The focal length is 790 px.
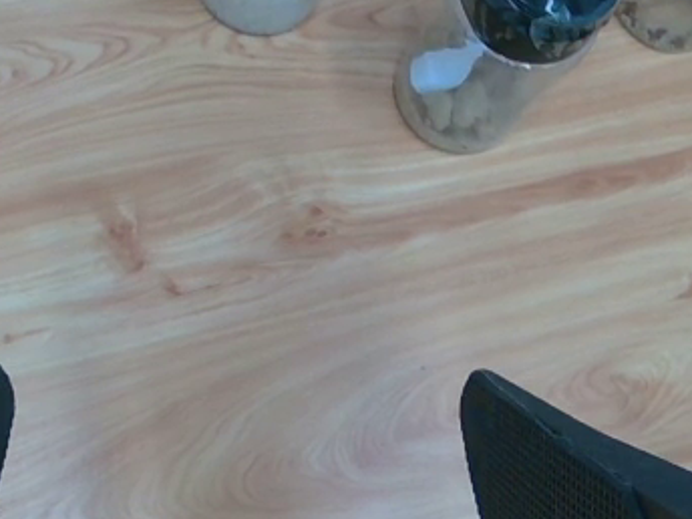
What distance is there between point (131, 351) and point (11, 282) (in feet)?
0.207

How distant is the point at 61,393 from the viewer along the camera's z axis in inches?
13.04

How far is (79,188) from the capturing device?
0.356 m

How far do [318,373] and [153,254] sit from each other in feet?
0.307

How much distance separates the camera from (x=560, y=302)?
0.394 metres

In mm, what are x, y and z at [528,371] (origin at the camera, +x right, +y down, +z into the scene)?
(84, 53, 382)

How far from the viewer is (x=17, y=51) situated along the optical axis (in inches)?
14.38

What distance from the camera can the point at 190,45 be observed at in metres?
0.386

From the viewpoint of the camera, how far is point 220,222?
36.7 cm

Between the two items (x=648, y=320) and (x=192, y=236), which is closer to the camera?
(x=192, y=236)

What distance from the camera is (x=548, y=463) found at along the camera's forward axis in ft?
0.366

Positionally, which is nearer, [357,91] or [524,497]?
[524,497]

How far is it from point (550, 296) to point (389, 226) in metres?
0.085

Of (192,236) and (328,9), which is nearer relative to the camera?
(192,236)

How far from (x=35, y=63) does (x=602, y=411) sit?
31.8 centimetres

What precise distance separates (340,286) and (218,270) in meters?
0.058

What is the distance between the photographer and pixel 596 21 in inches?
12.12

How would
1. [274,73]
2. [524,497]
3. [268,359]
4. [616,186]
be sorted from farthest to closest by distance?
[616,186]
[274,73]
[268,359]
[524,497]

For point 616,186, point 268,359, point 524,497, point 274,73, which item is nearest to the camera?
point 524,497

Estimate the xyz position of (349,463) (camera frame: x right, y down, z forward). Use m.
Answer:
(0.001, 0.091, 0.352)

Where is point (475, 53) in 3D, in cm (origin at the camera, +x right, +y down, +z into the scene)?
(5.1, -8.3, 32.6)

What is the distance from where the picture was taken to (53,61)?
14.49 inches

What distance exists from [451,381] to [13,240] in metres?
0.212
